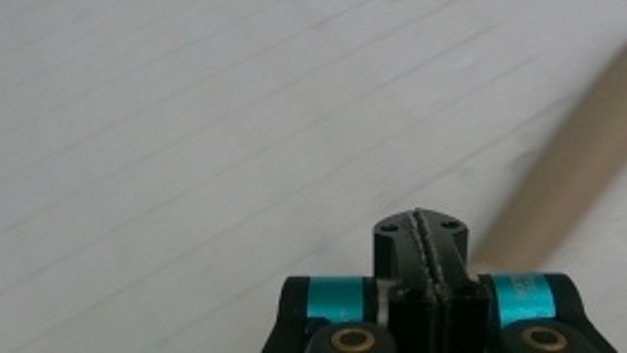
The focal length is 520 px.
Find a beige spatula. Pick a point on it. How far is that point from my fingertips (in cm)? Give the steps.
Where the fingertips would meet: at (402, 268), depth: about 11.2 cm
Beige spatula: at (613, 120), depth: about 15.3 cm
Forward = object depth - fingertip depth = 15.3 - 11.2 = 4.1 cm
Right of the fingertips: about 6.6 cm
Down from the fingertips: about -4.1 cm
Total distance = sqrt(forward^2 + right^2 + down^2) = sqrt(4.1^2 + 6.6^2 + (-4.1)^2) = 8.8 cm
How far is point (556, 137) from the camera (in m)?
0.16
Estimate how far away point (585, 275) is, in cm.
13.6
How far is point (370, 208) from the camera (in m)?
0.15
